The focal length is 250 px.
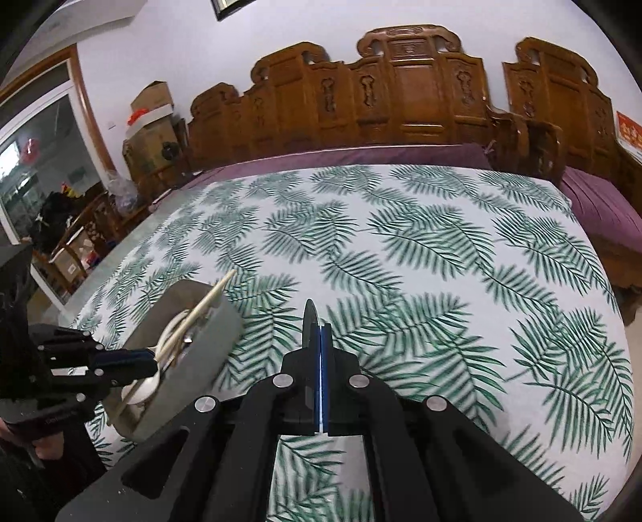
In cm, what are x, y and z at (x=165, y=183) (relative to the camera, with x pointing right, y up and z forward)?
(-118.8, 67.9, 155.8)

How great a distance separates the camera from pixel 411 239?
335 mm

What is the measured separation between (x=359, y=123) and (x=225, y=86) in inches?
40.75

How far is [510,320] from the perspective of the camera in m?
0.200

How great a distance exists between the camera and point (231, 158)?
62.11 inches

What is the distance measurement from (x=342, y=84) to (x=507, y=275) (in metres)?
1.241

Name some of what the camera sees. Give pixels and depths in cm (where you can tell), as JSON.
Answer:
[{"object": "leaf-patterned cloth", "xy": [421, 249], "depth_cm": 31.4}, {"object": "chopstick", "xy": [213, 295]}, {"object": "carved wooden bench", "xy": [401, 100], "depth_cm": 92.9}, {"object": "purple cushion", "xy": [361, 155], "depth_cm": 100.4}, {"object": "container", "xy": [201, 353], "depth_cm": 22.3}]

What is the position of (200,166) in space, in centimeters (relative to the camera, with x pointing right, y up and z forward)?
(-99.7, 87.6, 176.6)

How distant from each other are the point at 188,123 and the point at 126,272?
1.756 metres

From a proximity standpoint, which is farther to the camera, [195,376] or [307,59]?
[307,59]

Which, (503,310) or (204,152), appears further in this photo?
(204,152)

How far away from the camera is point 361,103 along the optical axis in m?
1.024

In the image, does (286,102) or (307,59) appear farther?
(286,102)

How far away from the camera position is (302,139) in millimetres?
1271

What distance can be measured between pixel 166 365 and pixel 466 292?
376 mm

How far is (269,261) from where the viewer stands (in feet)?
1.240

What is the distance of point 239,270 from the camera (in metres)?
0.380

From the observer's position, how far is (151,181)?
150.5 cm
